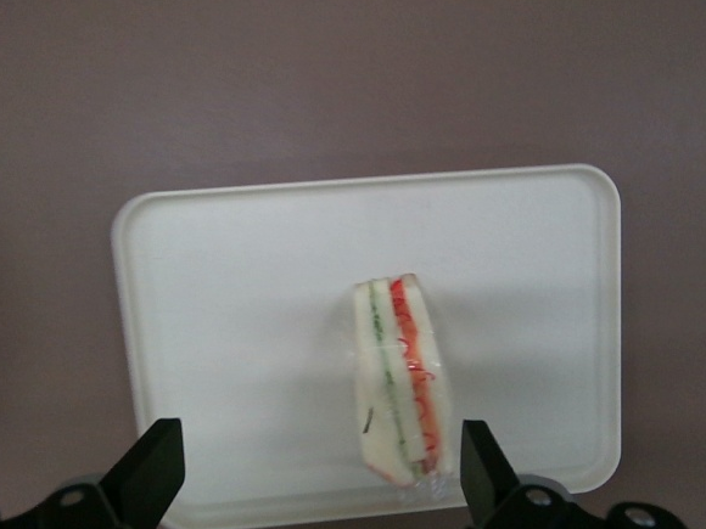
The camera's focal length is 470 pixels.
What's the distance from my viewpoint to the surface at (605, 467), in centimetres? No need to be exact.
39 cm
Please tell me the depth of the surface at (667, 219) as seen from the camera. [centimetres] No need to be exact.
37 cm
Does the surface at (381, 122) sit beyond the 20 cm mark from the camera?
yes
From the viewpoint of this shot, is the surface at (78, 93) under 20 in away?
yes
